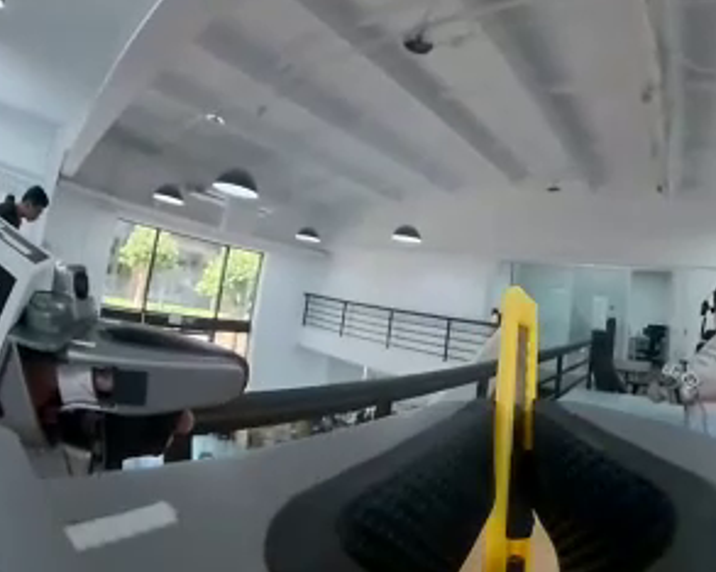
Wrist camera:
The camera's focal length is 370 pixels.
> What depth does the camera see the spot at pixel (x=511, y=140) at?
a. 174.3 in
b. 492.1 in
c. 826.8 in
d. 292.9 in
a
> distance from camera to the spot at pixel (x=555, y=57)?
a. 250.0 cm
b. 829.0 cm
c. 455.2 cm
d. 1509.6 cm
a
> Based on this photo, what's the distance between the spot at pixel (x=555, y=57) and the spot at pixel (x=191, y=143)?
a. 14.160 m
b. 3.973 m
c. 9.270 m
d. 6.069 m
d
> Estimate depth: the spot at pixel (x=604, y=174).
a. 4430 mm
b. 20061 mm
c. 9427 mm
a
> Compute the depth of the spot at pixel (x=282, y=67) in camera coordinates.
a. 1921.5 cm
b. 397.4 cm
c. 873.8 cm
b
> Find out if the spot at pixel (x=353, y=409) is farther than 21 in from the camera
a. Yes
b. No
a
